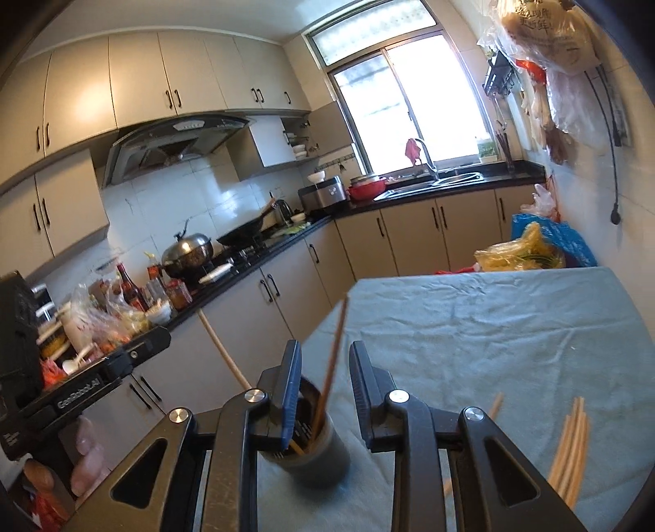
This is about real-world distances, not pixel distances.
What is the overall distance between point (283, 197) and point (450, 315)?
77.96 inches

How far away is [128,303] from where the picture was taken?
2.773 feet

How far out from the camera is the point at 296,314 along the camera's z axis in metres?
1.407

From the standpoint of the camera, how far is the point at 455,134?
1.514 m

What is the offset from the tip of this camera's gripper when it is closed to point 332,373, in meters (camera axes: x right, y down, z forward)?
(0.007, 0.044, 0.083)

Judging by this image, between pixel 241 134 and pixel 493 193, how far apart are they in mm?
1682

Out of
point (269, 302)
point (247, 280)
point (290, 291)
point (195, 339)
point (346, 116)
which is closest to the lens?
point (195, 339)

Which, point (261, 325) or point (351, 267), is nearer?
point (261, 325)

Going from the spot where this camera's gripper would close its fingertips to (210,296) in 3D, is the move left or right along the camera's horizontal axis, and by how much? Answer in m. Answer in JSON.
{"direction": "left", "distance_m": 0.478}

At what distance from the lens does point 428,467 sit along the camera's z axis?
0.153ft

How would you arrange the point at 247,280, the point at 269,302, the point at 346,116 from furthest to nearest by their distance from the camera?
the point at 346,116 > the point at 269,302 > the point at 247,280

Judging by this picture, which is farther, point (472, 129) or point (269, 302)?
point (472, 129)

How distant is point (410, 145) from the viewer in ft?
4.866

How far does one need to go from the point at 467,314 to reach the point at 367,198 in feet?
5.055

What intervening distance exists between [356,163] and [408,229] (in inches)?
35.47

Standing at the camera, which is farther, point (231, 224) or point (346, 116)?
point (346, 116)

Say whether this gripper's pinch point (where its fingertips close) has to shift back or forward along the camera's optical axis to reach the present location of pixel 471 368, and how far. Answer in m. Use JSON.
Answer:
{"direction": "forward", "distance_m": 0.176}

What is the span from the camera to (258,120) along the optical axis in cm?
152.0

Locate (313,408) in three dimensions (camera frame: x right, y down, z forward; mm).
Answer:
(-9, 129, 233)

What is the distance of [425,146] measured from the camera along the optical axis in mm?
1543

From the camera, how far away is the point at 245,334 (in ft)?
3.683

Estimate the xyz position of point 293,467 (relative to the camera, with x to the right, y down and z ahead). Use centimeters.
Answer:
(-2.8, 17.4, 18.9)

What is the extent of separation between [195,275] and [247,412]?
123.3cm

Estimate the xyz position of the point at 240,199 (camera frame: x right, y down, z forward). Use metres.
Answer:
(-0.628, -0.633, 1.769)

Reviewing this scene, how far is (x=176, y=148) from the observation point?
1089 millimetres

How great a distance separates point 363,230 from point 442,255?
21.95 inches

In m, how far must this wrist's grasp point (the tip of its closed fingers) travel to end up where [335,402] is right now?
0.265
